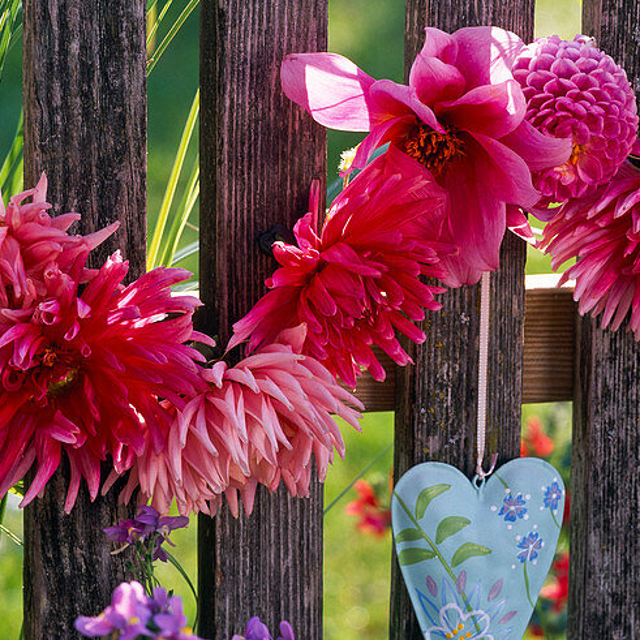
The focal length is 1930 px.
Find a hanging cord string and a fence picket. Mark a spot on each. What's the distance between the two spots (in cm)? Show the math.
Hanging cord string: pixel (482, 373), depth ~ 85.9 cm
Fence picket: pixel (618, 366), depth ~ 88.3 cm
Gap across the image ~ 6.2 cm
Depth gap = 88.3 - 85.9 = 2.4 cm
Distance = sqrt(gap across the image**2 + depth gap**2) = sqrt(6.2**2 + 2.4**2) = 6.6 cm
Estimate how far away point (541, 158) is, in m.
0.80
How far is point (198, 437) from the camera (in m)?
0.78
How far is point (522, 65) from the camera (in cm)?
81.7
